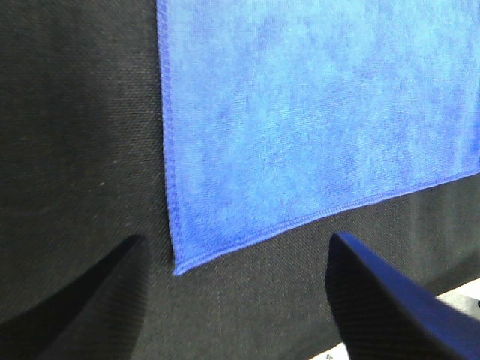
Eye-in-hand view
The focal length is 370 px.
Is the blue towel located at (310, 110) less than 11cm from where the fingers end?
no
